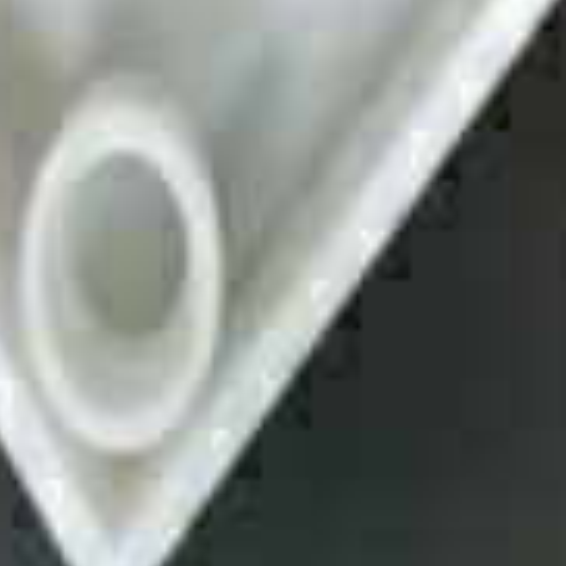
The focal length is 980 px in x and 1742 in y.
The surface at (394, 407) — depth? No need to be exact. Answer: 8 in
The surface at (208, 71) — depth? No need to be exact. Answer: 7 in
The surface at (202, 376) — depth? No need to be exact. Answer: 6 in
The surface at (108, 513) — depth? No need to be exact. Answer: 6 in
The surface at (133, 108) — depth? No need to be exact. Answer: 6 in
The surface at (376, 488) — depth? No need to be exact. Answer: 8 in
